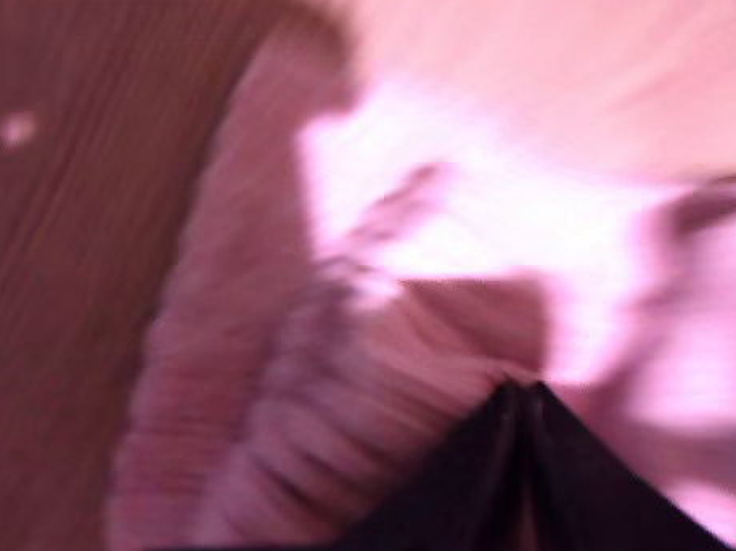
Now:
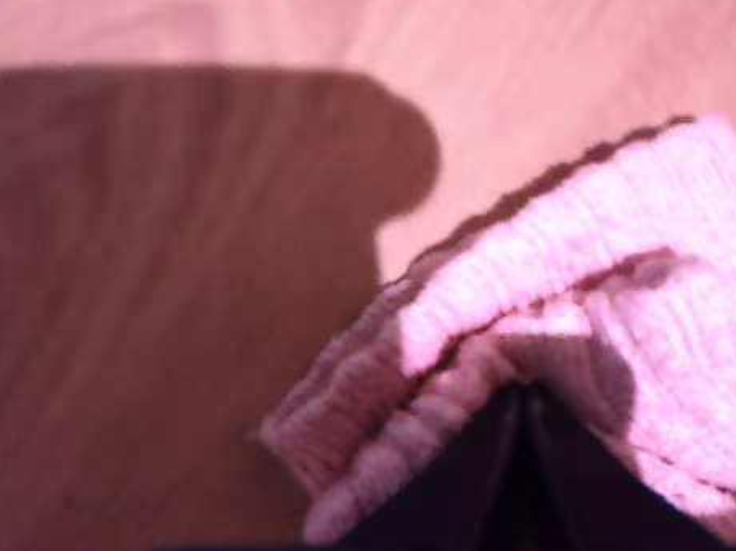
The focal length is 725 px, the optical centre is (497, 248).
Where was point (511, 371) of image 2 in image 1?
moved
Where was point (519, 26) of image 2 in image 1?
out of view
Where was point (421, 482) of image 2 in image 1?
on the gripper
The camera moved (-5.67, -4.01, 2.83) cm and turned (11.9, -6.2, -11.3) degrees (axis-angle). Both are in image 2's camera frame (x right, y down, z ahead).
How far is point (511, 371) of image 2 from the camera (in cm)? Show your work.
Match in image 1: it moved, so can't triangulate
Estimated depth ≈ 13.2 cm
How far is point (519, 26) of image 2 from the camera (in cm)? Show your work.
Match in image 1: out of view, so can't triangulate
Estimated depth ≈ 15.9 cm
